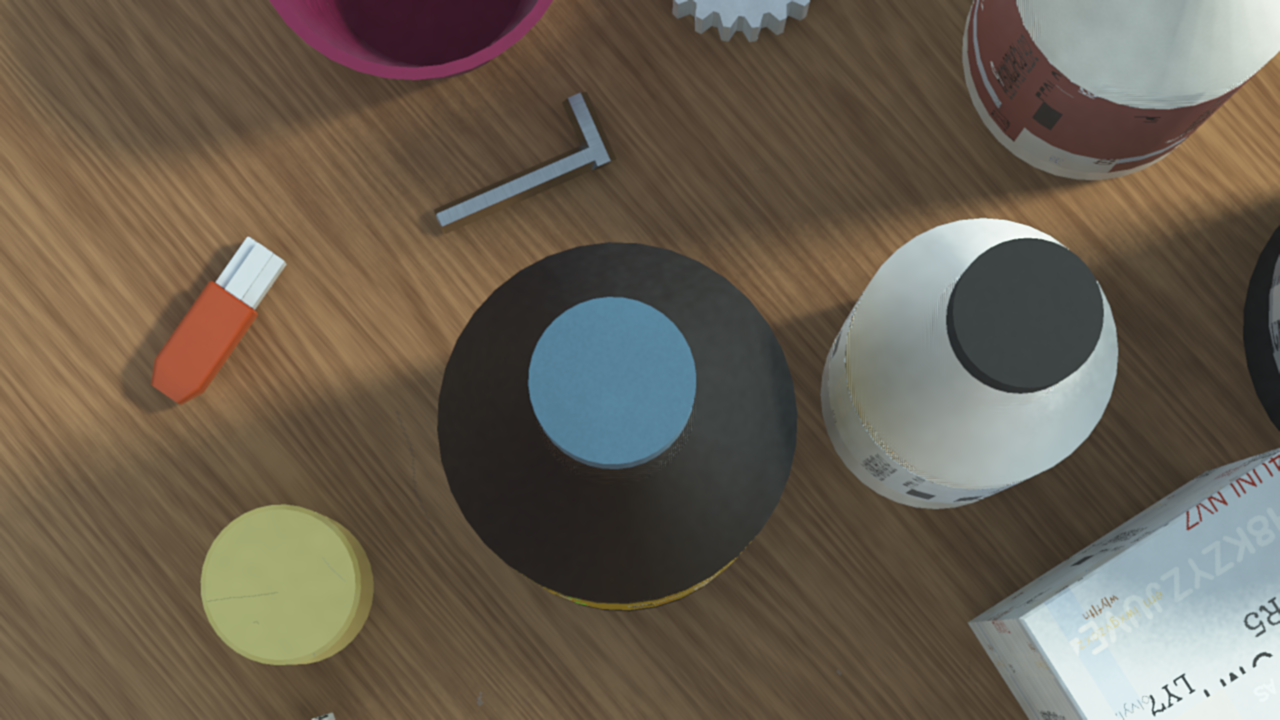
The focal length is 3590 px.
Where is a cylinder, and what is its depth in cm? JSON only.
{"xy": [286, 585], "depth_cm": 89.5}
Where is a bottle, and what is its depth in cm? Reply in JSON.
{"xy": [969, 364], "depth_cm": 71.8}
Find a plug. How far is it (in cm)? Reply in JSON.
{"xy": [215, 323], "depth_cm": 93.3}
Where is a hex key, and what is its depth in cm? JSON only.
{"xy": [539, 174], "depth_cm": 94.1}
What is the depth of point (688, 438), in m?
0.702
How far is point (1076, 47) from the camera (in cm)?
80.0
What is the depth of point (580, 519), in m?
0.720
